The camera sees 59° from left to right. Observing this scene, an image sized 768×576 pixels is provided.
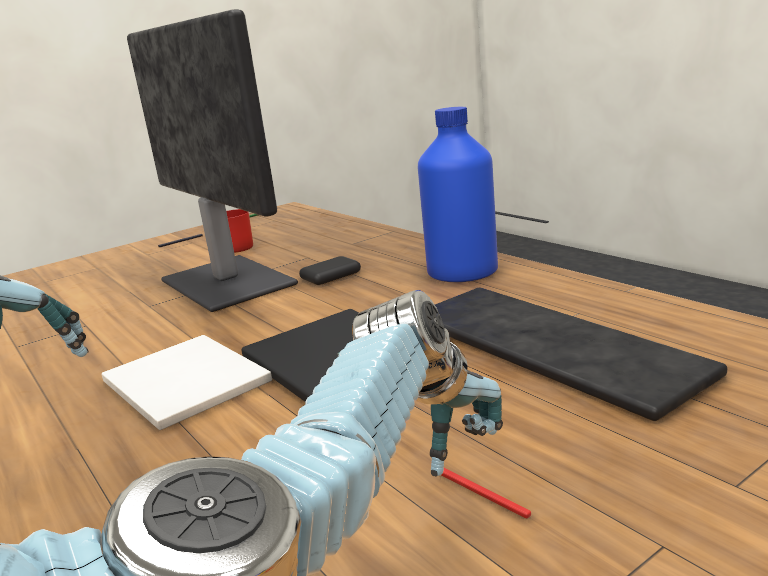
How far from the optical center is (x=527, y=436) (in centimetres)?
91.1

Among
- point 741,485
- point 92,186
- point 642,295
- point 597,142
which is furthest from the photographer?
point 597,142

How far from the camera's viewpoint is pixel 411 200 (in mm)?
4041

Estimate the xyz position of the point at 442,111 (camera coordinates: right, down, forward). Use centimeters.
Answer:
(12.0, -36.2, 140.6)

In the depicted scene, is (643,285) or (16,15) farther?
(643,285)

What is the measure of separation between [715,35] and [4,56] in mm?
2940

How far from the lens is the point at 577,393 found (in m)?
1.000

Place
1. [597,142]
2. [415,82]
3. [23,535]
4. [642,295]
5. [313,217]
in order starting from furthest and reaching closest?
[415,82], [597,142], [313,217], [642,295], [23,535]

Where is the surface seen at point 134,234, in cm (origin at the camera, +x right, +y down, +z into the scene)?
(-114.0, -24.5, 313.2)

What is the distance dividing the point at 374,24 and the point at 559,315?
2.842 m

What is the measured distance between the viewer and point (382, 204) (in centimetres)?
392.3

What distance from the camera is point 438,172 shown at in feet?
4.615

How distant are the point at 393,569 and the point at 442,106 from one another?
141.58 inches

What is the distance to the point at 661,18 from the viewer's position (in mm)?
3137

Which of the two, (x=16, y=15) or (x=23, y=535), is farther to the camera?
(x=16, y=15)

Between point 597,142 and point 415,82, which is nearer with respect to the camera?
point 597,142

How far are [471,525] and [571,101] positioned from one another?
10.826ft

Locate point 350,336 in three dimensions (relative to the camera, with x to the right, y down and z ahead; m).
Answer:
(-0.060, 0.087, 1.226)

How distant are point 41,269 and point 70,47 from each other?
4.277 ft

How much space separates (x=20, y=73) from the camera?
8.952ft

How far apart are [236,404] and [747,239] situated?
2.798 m

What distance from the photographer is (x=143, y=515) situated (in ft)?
1.043

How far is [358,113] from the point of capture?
12.124ft
